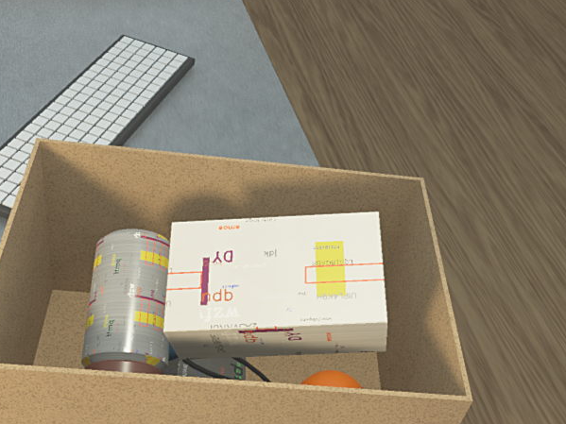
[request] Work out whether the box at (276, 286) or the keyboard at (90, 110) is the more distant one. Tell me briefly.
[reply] The keyboard.
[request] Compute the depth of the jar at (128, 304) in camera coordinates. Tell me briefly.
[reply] Looks like 642 mm.
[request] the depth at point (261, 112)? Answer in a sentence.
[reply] The camera is 1194 mm from point (261, 112).
